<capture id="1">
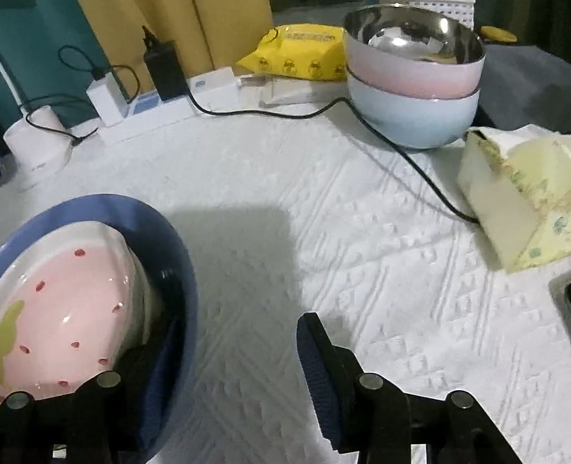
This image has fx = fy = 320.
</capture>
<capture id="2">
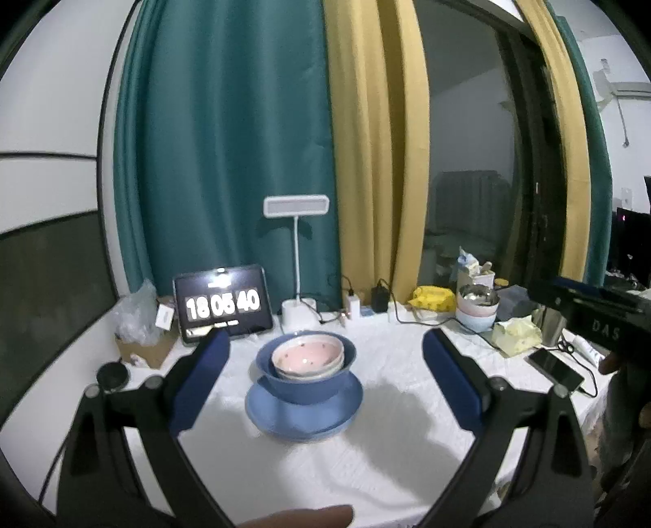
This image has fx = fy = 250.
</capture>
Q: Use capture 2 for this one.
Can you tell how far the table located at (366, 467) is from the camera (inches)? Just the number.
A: 10.3
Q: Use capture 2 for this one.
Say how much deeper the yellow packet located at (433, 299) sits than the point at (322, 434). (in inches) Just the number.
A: 14.7
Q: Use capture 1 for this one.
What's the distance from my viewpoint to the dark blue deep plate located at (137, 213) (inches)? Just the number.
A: 5.5
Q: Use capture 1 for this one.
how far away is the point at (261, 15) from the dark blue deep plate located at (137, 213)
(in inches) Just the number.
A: 13.0
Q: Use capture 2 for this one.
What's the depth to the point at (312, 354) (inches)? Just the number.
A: 17.3
